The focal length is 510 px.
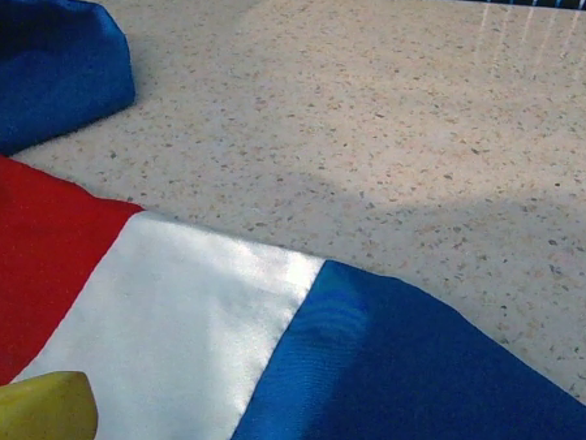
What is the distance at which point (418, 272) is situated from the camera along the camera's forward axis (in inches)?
8.32

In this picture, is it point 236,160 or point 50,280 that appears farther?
point 236,160

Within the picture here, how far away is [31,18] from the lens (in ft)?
0.99

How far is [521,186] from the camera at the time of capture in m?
0.24

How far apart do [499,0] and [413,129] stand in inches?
8.14

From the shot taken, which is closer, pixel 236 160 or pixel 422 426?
pixel 422 426

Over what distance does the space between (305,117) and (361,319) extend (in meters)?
0.15

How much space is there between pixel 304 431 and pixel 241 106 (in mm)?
204

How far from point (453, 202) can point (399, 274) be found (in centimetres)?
5.1

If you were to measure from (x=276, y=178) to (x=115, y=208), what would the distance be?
2.99 inches

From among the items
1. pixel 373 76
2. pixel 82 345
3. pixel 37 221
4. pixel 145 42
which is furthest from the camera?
pixel 145 42

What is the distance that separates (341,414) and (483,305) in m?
0.09

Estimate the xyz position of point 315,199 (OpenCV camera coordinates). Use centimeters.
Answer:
(1.1, -1.0, 24.3)

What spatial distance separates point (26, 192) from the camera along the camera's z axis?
23.5cm

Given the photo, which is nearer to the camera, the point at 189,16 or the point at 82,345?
the point at 82,345

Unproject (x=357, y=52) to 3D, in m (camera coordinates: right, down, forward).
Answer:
(0.043, -0.111, 0.335)

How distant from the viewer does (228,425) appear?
159mm

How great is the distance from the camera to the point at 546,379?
16.4cm

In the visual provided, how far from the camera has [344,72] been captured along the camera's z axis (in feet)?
1.04

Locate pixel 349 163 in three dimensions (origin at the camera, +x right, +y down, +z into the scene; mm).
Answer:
(29, -29, 260)

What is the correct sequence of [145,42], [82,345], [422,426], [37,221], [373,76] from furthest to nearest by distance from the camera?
1. [145,42]
2. [373,76]
3. [37,221]
4. [82,345]
5. [422,426]

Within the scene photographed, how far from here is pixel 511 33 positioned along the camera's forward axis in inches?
13.60

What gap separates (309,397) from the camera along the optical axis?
145 mm
